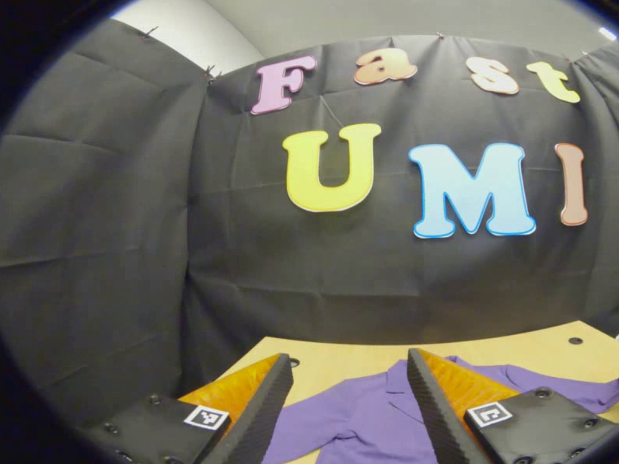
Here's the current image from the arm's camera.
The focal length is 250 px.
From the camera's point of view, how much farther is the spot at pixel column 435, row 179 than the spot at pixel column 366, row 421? roughly 35.5 cm
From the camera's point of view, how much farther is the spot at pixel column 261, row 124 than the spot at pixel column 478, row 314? roughly 38.6 cm
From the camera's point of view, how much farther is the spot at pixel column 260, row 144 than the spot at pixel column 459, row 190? roughly 34.4 cm
